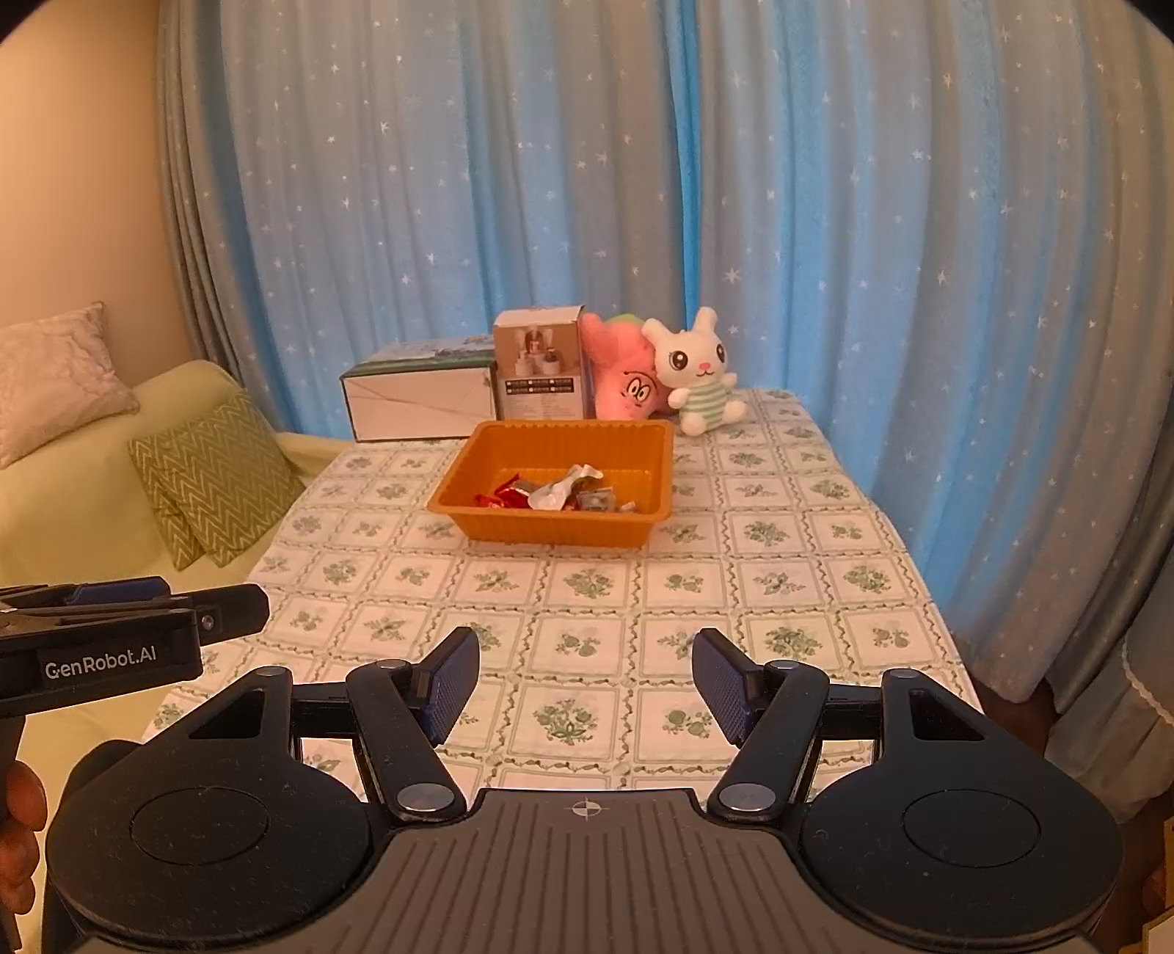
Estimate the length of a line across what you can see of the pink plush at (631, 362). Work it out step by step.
Real size ≈ 10.3 cm
Edges: (591, 370), (654, 358)
Size in the image = √((654 − 591)² + (370 − 358)²) = 64 px
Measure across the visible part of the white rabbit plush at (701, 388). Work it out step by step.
Real size ≈ 15.9 cm
Edges: (681, 331), (715, 427)
Size in the image = √((715 − 681)² + (427 − 331)²) = 102 px
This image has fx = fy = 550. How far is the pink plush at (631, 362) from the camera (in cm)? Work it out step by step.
Depth = focal length × real size ÷ size in the image = 550 × 10.3 ÷ 64 = 88.5 cm
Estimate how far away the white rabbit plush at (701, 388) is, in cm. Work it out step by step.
Depth = focal length × real size ÷ size in the image = 550 × 15.9 ÷ 102 = 85.7 cm
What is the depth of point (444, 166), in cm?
98.9
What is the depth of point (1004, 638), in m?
1.101
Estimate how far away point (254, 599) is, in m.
0.181
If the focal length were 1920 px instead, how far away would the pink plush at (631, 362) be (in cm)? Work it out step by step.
Depth = focal length × real size ÷ size in the image = 1920 × 10.3 ÷ 64 = 309.0 cm
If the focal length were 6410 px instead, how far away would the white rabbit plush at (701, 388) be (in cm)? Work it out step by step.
Depth = focal length × real size ÷ size in the image = 6410 × 15.9 ÷ 102 = 999.2 cm
